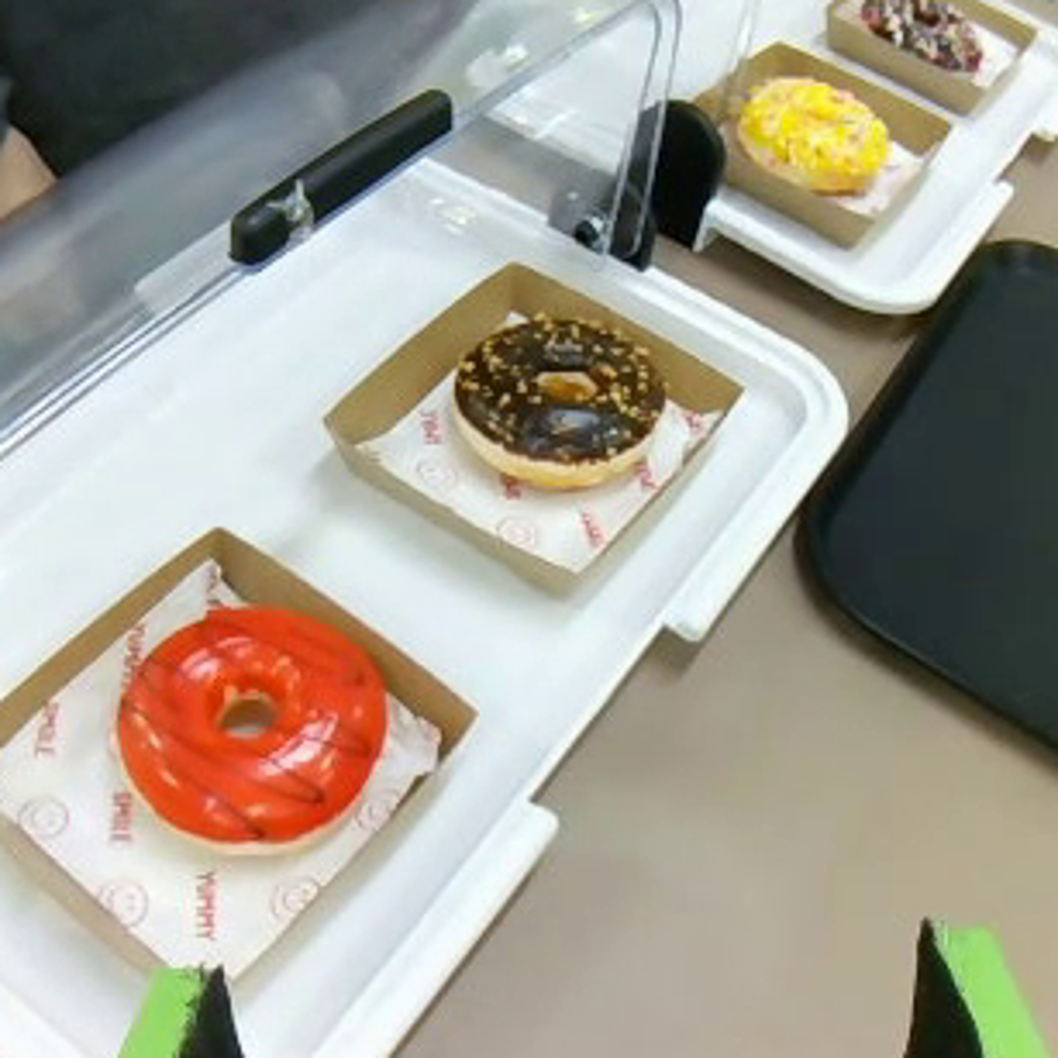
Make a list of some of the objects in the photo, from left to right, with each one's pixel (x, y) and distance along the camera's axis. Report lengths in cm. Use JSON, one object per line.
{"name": "red frosted donut", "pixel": [246, 725], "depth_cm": 43.7}
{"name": "brown cardboard box", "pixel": [401, 380], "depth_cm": 54.9}
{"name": "chocolate donut", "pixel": [546, 401], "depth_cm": 54.2}
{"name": "yellow donut", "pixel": [808, 132], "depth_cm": 68.5}
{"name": "brown cardboard box", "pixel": [904, 118], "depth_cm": 74.2}

